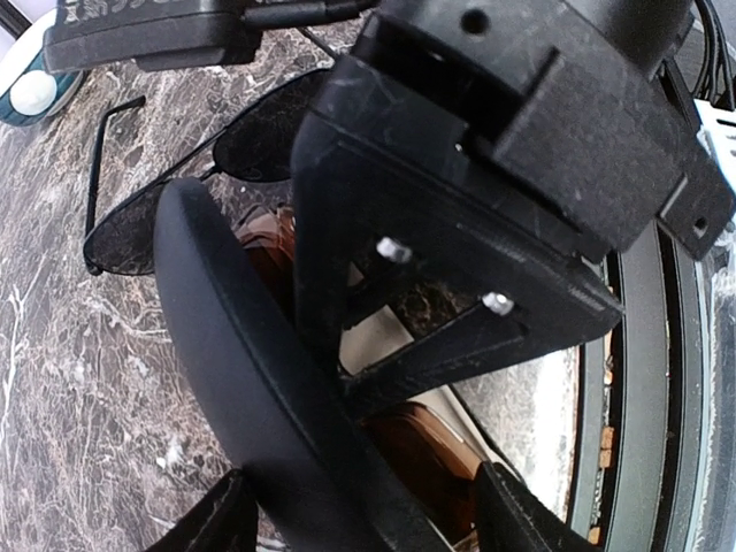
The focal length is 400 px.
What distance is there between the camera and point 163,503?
0.491 feet

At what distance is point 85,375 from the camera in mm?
178

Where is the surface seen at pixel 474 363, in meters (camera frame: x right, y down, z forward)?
(0.025, 0.018, 0.080)

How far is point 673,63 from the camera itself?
5.91 inches

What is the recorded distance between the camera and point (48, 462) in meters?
0.17

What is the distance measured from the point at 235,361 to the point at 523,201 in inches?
2.67

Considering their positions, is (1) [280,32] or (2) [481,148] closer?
(2) [481,148]

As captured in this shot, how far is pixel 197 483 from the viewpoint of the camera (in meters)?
0.15

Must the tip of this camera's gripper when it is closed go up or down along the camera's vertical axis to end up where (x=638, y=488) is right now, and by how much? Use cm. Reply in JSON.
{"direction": "down", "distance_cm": 2.8}

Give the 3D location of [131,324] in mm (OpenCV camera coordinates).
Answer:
(-116, 24, 179)

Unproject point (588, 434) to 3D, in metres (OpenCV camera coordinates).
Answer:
(0.087, 0.059, 0.123)

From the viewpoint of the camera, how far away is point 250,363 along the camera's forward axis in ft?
0.26

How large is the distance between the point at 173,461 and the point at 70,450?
80 mm

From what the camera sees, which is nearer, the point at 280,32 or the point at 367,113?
the point at 367,113

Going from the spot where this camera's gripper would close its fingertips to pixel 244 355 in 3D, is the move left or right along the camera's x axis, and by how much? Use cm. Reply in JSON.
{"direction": "left", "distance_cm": 2.7}

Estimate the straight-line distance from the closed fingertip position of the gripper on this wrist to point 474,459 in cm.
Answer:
3.6

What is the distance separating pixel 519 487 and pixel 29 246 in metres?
0.32

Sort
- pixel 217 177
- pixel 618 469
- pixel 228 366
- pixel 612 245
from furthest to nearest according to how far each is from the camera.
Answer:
pixel 217 177 → pixel 618 469 → pixel 228 366 → pixel 612 245

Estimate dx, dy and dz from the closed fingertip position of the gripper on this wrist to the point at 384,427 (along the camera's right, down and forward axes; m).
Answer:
(0.006, -0.008, 0.023)

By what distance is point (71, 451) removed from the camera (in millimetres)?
168

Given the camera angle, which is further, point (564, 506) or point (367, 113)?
point (564, 506)

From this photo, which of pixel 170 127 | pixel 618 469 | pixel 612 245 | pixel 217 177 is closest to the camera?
pixel 612 245

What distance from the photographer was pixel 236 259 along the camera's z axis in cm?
9.8

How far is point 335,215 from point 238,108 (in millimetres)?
179

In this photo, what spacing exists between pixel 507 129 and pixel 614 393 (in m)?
0.13

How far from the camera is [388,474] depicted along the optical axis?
69mm

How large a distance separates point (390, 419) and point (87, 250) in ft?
0.45
